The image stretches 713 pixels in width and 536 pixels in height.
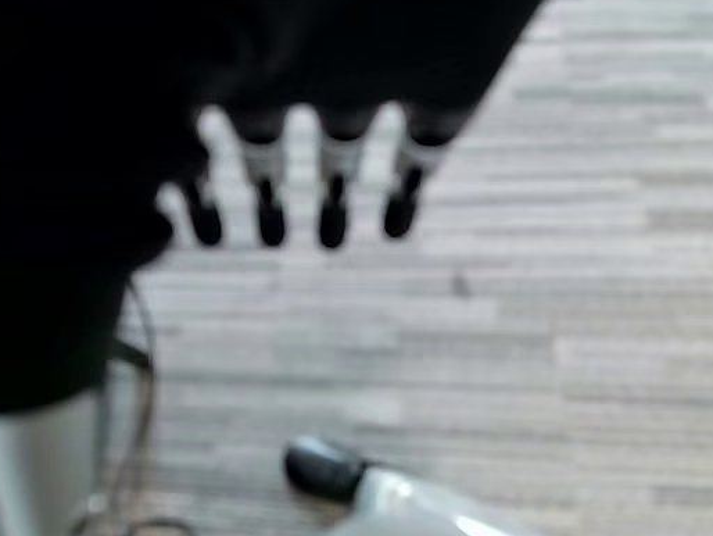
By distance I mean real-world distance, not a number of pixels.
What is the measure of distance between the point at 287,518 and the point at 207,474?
128 mm

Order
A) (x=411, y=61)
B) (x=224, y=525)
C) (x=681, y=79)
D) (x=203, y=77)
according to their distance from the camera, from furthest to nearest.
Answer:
(x=681, y=79) → (x=224, y=525) → (x=411, y=61) → (x=203, y=77)

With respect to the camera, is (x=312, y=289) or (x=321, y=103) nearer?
(x=321, y=103)

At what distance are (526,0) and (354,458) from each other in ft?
1.826

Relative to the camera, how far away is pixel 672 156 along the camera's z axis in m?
0.780

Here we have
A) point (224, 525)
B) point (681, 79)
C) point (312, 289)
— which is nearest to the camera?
point (224, 525)

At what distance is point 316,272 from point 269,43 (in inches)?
25.08

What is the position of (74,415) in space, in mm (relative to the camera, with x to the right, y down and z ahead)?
(-55, 29, 78)

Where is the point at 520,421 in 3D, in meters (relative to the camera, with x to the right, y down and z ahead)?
(0.221, 0.208, 0.600)

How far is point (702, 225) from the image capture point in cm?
72.3

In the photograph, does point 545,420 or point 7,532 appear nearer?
point 7,532

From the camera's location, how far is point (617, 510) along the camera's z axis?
0.552 m

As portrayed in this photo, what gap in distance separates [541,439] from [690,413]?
19.3 centimetres

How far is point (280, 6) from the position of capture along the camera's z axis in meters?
0.064

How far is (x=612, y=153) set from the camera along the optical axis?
2.576 ft

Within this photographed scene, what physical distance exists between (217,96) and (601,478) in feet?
2.193

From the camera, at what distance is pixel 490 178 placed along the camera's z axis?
0.772 metres

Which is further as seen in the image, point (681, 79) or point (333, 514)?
point (681, 79)

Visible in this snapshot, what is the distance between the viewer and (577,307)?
2.195 feet

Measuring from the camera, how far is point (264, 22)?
0.207 feet

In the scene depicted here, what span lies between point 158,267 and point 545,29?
0.838 meters

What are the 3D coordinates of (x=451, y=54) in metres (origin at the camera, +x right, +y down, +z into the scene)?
(0.016, -0.037, 0.084)

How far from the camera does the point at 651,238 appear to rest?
2.347ft
